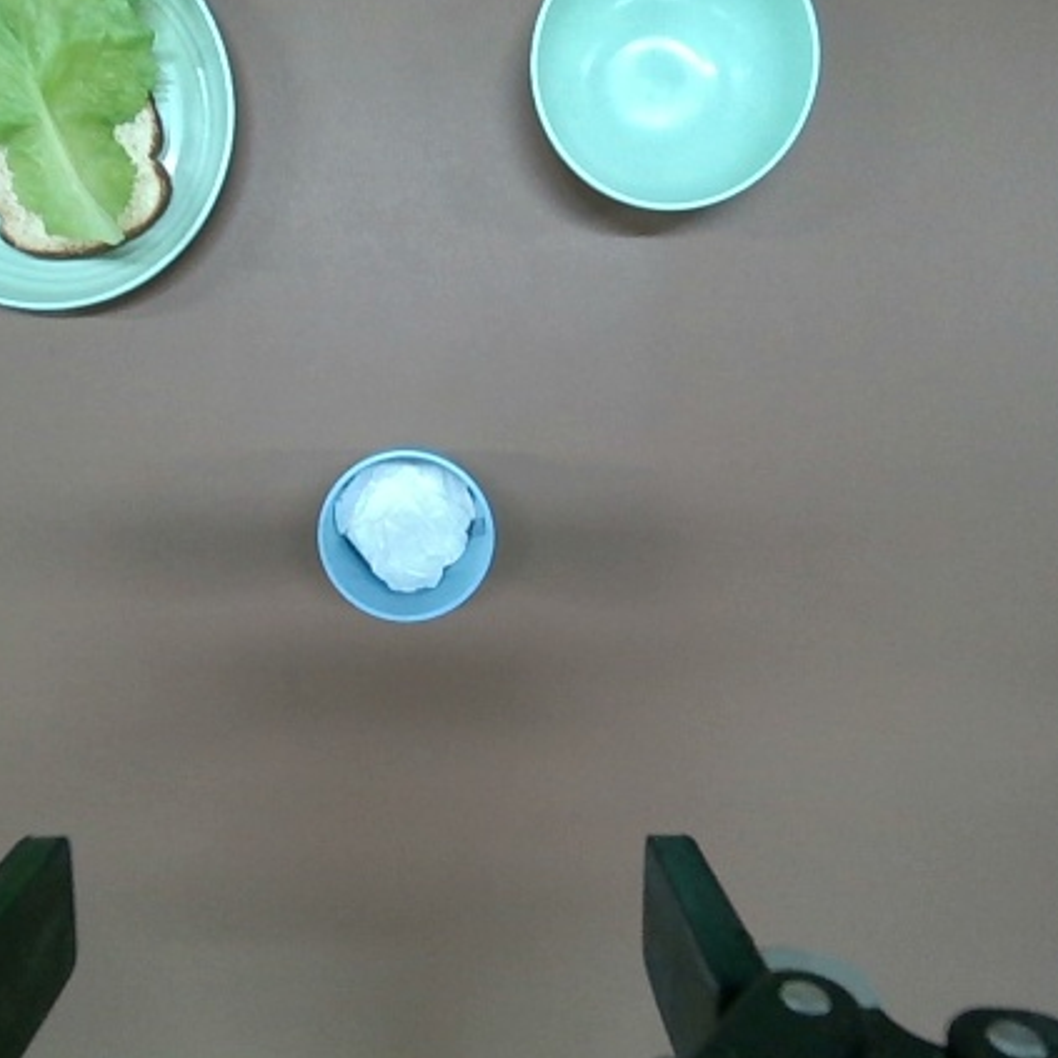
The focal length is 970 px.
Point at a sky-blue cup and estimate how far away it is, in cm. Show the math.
Location: (346, 566)
Endpoints: (318, 535), (493, 535)
Span in the image = 493 − 318 = 175 px
Real span ≈ 9.0 cm
Distance from the camera = focal length × real span ÷ span in the image = 970 × 9.0 ÷ 175 = 49.9 cm
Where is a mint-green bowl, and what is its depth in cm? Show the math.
Location: (674, 41)
Endpoints: (531, 60), (819, 60)
Span in the image = 819 − 531 = 288 px
Real span ≈ 13.6 cm
Distance from the camera = focal length × real span ÷ span in the image = 970 × 13.6 ÷ 288 = 45.8 cm
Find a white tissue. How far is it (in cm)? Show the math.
Location: (406, 516)
Endpoints: (363, 472), (452, 561)
Span in the image = √((452 − 363)² + (561 − 472)²) = 126 px
Real span ≈ 6.4 cm
Distance from the camera = focal length × real span ÷ span in the image = 970 × 6.4 ÷ 126 = 49.3 cm
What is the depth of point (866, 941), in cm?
58.7
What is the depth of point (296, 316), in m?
0.526
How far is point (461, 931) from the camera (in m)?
0.586
